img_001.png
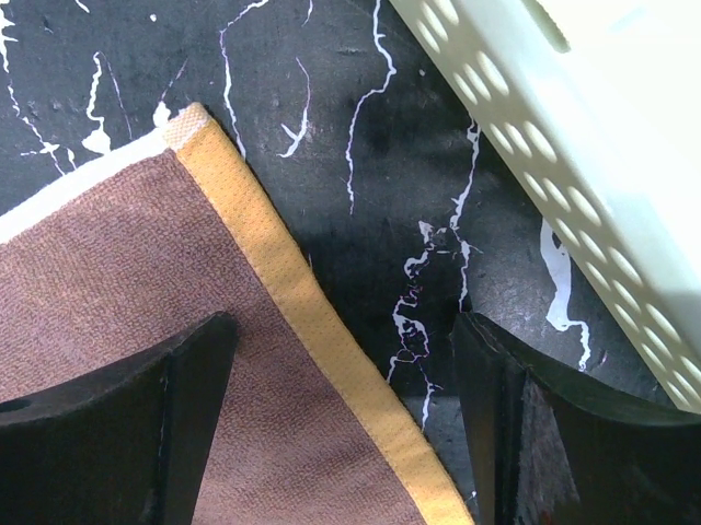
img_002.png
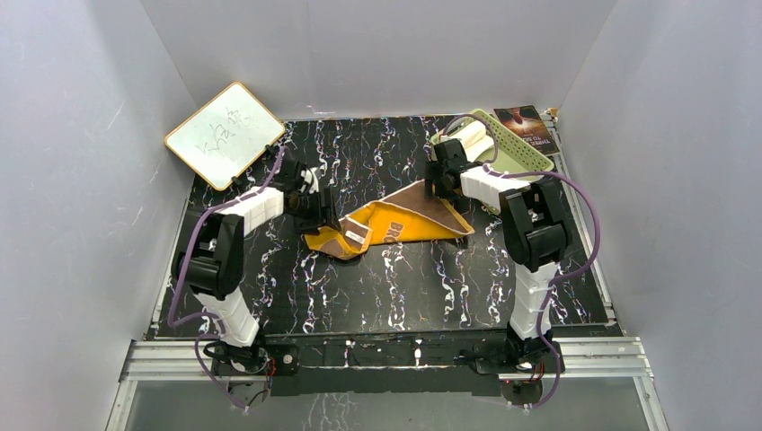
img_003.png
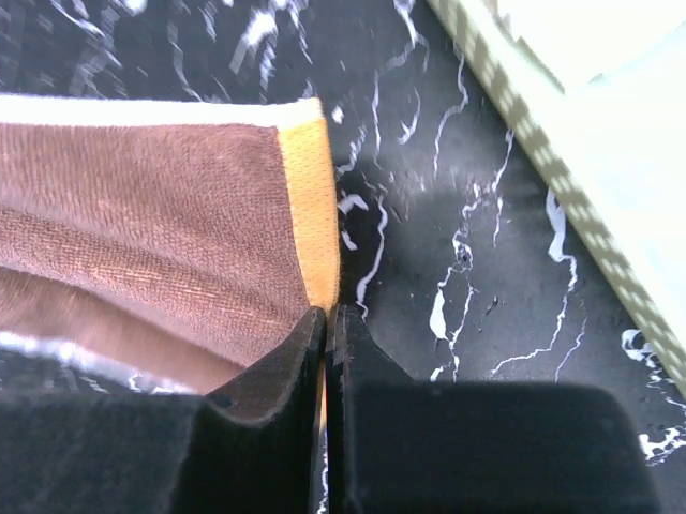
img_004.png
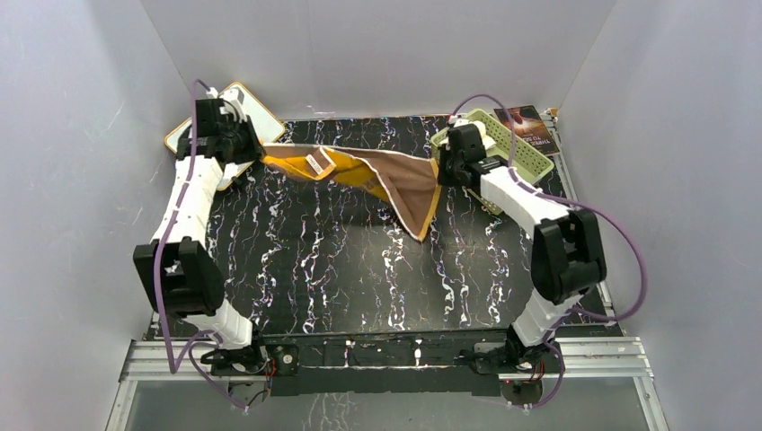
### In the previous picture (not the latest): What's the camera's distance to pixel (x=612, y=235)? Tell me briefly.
6.2 inches.

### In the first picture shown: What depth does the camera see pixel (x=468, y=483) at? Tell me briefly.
The camera is 6.6 inches from pixel (x=468, y=483).

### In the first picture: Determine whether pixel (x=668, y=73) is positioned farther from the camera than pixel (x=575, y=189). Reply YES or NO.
YES

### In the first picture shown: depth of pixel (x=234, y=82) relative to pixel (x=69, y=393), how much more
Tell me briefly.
2.0 inches farther.

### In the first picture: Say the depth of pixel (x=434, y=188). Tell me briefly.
I'd say 5.5 inches.

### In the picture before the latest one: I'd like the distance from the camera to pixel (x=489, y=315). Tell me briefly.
Close to 9.7 inches.

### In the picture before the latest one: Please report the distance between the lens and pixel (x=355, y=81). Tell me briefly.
9.8 inches.

